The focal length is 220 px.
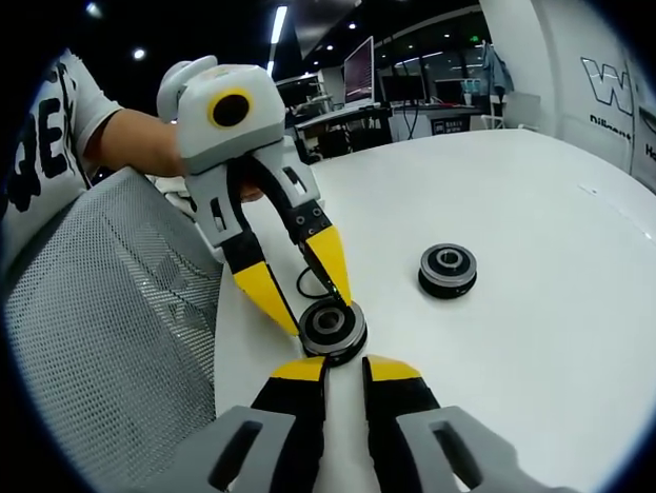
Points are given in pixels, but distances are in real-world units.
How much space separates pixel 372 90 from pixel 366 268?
2.006ft

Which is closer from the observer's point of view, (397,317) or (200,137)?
(200,137)

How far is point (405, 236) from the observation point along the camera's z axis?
0.20 metres

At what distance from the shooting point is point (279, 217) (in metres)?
0.32

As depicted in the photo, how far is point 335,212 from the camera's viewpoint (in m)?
0.28

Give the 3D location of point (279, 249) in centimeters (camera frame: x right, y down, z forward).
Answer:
(-5.4, 0.3, 24.5)

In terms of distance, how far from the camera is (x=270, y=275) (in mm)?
121

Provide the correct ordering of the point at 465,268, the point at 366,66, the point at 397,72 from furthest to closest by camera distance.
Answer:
the point at 397,72 > the point at 366,66 > the point at 465,268

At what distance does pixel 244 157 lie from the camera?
0.15 meters

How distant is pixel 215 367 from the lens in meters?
0.14

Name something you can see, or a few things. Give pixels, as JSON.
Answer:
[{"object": "rubber ring", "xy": [359, 336]}]

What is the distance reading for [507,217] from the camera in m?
0.18

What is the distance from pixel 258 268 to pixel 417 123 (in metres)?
2.12

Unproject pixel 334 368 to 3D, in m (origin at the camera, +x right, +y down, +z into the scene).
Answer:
(0.003, 0.072, 0.119)

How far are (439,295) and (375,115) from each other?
69.8cm

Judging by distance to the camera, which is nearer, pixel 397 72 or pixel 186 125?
pixel 186 125

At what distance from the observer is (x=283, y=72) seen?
152.43 inches

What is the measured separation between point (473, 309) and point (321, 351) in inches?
4.00
